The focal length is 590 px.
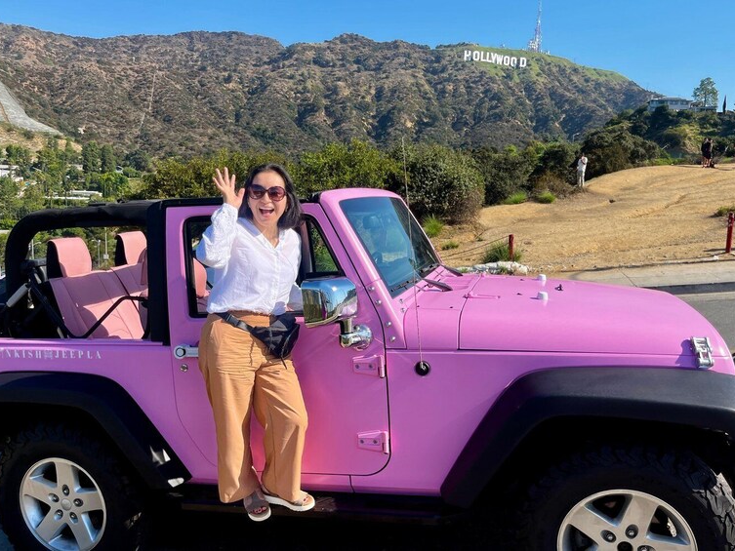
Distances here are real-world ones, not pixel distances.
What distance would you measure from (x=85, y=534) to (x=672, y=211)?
885 inches

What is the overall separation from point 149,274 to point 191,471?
3.15 feet

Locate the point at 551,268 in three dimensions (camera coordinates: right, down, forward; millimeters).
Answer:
(4192, -156, 13367)

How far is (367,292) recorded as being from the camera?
8.37ft

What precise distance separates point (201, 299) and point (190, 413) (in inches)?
20.9

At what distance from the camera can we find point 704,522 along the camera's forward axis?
221 centimetres

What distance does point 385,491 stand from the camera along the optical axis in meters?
2.63

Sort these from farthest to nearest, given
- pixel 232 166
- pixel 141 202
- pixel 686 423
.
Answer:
pixel 232 166 > pixel 141 202 > pixel 686 423

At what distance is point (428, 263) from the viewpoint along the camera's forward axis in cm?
331

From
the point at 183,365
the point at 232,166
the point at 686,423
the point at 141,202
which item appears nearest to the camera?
the point at 686,423

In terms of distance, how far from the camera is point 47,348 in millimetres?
2869

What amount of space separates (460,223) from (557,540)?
21240 millimetres

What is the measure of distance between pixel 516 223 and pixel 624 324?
2058cm

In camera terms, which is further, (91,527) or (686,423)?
(91,527)

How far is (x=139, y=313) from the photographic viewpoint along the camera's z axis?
3.85 m

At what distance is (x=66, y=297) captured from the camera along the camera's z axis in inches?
134

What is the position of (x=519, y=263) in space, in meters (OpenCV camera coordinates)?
(3.59, -0.28, 13.88)

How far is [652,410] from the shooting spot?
7.18ft

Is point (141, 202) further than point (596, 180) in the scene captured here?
No

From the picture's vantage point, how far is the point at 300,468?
2.54 m

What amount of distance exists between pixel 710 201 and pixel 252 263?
23.6 metres

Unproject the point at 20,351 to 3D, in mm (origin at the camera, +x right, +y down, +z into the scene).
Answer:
(-1697, 373, 2881)

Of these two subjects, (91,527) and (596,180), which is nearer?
(91,527)
